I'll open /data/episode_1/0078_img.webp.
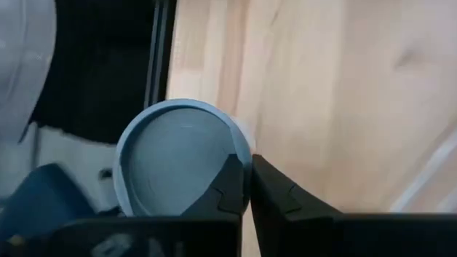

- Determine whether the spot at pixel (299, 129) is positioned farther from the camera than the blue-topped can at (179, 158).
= Yes
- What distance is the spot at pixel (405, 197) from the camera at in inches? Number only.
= 7.9
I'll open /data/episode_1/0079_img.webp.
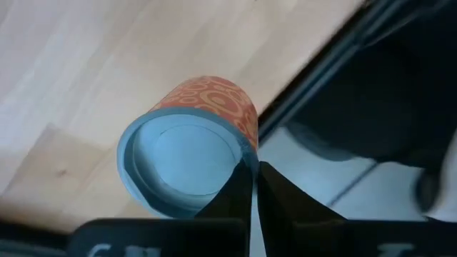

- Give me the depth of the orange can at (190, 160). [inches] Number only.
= 4.5
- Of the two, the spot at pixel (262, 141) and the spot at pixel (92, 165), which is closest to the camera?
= spot at pixel (92, 165)
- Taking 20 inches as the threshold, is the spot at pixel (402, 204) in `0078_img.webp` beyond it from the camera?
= No
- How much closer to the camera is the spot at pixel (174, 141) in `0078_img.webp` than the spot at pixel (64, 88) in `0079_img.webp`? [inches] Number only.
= 2.2
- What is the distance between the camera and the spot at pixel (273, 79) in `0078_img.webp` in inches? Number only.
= 9.7
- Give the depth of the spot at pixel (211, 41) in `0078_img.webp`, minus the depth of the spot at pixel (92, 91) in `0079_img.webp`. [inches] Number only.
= 3.9
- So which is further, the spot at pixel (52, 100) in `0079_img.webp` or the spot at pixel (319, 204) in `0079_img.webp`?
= spot at pixel (52, 100) in `0079_img.webp`
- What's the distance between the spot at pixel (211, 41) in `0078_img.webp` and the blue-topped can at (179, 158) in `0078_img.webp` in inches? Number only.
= 7.9
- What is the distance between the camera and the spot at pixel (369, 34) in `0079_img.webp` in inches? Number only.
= 8.2
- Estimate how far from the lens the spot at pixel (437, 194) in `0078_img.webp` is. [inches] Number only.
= 7.6
